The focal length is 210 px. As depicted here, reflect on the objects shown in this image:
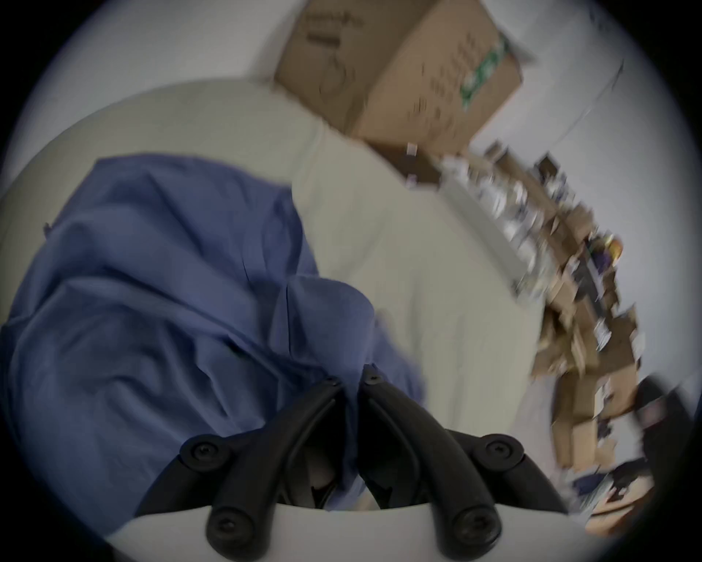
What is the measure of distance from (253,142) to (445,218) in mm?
338

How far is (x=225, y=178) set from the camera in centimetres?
17.7

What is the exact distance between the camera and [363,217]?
24.1 centimetres

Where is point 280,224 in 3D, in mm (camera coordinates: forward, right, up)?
(185, -67, 54)

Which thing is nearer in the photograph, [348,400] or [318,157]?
[348,400]

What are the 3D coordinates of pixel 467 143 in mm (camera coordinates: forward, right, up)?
(576, 425, 508)

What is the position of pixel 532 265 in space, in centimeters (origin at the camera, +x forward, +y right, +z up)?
(33.6, 39.2, 3.5)

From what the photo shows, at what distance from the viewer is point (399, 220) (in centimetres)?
27.1

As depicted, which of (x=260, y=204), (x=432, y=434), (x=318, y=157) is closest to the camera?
(x=432, y=434)

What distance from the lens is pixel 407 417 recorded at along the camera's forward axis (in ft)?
0.20

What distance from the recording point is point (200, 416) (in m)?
0.09

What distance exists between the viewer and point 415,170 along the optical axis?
395 millimetres

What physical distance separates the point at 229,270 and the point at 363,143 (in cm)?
36.7

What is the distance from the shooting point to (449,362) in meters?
0.20

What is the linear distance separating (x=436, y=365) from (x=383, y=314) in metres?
0.08

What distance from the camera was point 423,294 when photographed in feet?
0.73

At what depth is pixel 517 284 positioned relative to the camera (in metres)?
0.36

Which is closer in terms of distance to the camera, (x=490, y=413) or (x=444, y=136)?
(x=490, y=413)

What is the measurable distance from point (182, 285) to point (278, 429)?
0.394 ft

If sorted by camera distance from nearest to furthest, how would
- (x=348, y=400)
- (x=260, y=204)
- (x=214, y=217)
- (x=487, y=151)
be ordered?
(x=348, y=400)
(x=214, y=217)
(x=260, y=204)
(x=487, y=151)

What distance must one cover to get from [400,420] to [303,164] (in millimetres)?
286

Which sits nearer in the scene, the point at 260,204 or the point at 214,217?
the point at 214,217

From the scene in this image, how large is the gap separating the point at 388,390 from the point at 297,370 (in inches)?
2.81
